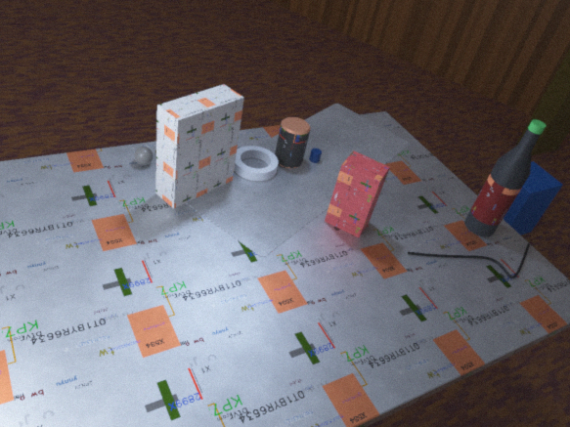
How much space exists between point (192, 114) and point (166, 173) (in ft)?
0.497

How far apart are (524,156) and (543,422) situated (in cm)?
125.7

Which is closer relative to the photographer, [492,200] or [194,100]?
[194,100]

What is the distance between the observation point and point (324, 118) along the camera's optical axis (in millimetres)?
1535

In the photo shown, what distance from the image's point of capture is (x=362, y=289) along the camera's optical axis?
1.055 metres

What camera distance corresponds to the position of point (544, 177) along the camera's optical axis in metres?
2.547

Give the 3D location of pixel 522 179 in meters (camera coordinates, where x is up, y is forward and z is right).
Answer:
(0.076, 1.138, 0.526)

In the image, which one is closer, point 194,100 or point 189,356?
point 189,356

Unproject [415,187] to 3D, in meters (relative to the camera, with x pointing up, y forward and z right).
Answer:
(0.070, 1.359, 0.342)

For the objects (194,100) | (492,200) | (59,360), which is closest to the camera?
(59,360)

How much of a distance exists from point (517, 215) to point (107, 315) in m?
2.169

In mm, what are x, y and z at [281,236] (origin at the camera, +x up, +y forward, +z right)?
(-51, 1127, -8)

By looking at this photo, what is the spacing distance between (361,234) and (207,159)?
0.380 metres

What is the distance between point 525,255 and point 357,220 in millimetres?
426

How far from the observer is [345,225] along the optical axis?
1169mm

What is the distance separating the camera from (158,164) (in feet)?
3.612

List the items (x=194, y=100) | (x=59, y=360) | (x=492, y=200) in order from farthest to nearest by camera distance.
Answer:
(x=492, y=200), (x=194, y=100), (x=59, y=360)

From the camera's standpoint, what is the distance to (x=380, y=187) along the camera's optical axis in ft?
3.666

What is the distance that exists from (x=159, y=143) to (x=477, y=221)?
753mm

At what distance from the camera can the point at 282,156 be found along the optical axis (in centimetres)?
129.9

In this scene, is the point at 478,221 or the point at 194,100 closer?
the point at 194,100

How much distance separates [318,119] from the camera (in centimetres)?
152.5

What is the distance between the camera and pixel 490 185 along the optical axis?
118.2cm
